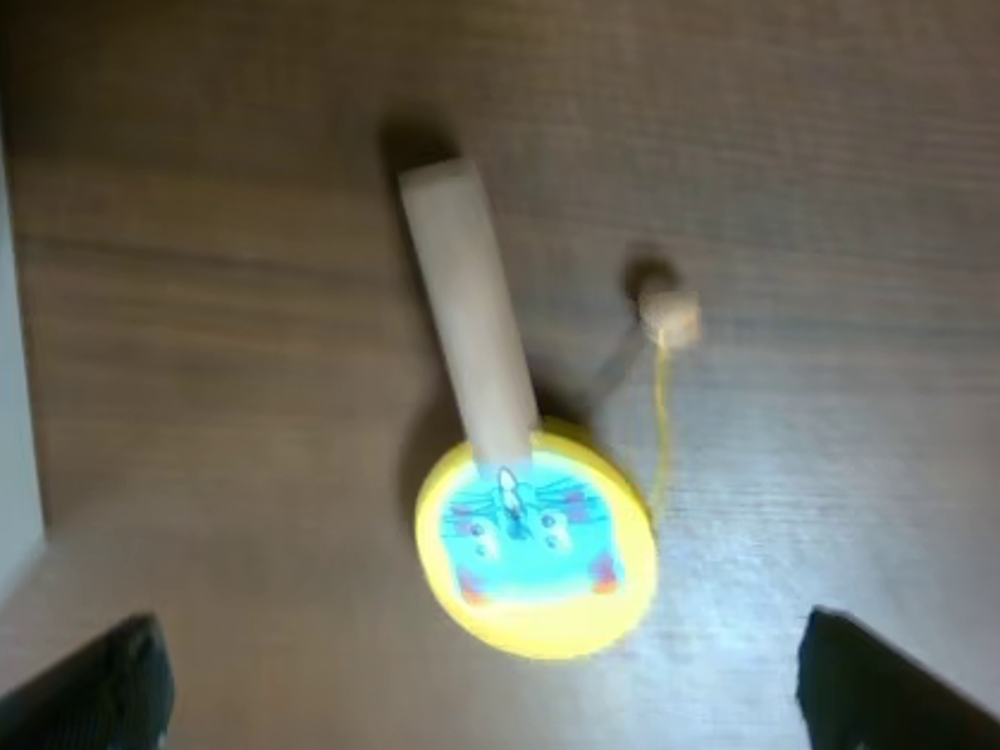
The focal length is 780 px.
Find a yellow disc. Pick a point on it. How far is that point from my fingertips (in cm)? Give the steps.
Where the fingertips would meet: pixel (464, 659), depth ≈ 9.5 cm
Yellow disc: pixel (533, 531), depth ≈ 15.9 cm
Forward = object depth - fingertip depth = 15.9 - 9.5 = 6.4 cm
Right of the fingertips ≈ 1.4 cm
Down from the fingertips ≈ -0.3 cm
Total distance = √(forward² + right² + down²) = √(6.4² + 1.4² + (-0.3)²) = 6.6 cm
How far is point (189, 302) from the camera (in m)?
0.156
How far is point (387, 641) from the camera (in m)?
0.184
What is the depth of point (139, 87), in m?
0.143
